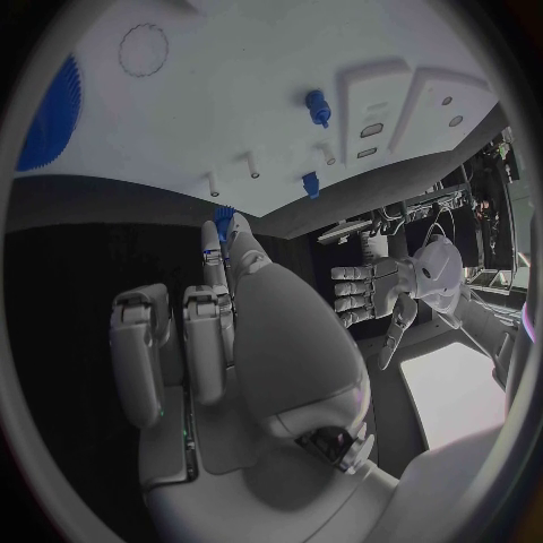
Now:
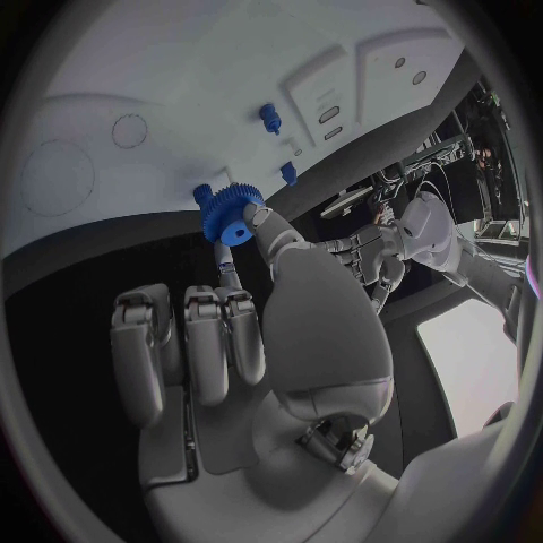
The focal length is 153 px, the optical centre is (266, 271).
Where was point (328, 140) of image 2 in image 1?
[360, 159]
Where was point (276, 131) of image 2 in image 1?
[324, 123]
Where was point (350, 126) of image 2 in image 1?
[383, 150]
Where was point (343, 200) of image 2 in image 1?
[342, 229]
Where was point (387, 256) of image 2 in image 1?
[400, 292]
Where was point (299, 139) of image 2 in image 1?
[333, 148]
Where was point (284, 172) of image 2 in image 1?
[306, 182]
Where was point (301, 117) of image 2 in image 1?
[344, 122]
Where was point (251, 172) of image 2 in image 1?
[273, 171]
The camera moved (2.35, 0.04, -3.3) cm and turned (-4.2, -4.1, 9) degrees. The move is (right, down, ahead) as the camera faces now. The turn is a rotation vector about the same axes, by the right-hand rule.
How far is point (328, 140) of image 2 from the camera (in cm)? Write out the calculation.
Match in image 1: (360, 159)
Lens distortion: too large to triangulate
Depth by eye: about 17.5 cm
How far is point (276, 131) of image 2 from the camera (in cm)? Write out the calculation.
Match in image 1: (324, 123)
Lens distortion: too large to triangulate
Depth by eye: about 11.0 cm
